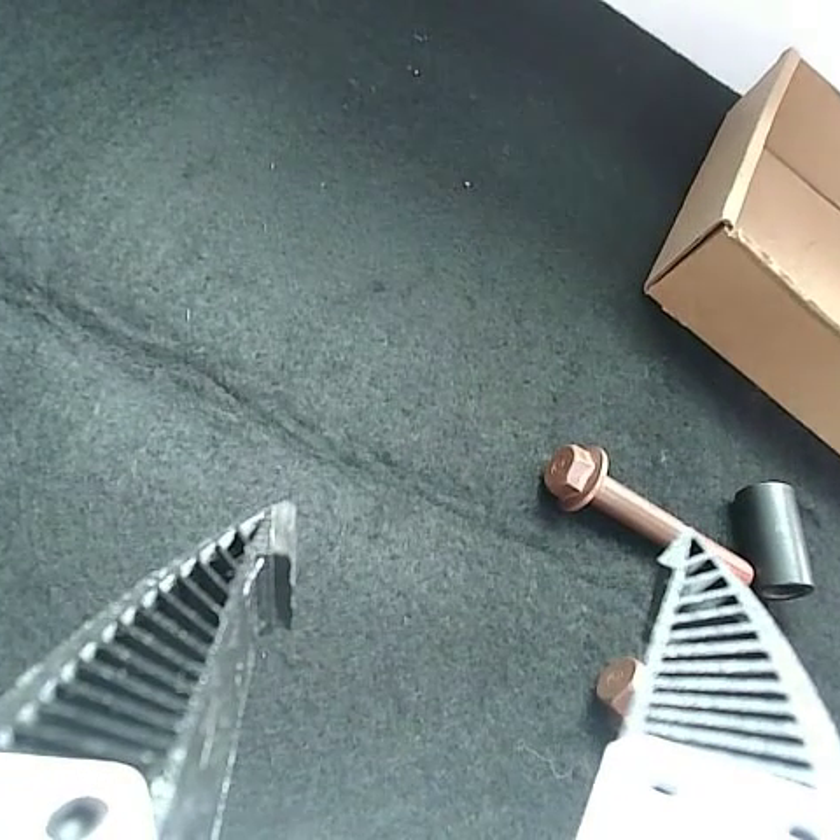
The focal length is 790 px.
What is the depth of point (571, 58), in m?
0.41
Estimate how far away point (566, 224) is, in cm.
35.5
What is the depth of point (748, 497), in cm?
30.4
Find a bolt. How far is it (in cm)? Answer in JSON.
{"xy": [632, 511], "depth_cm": 27.5}
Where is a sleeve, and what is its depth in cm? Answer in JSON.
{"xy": [772, 538], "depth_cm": 29.2}
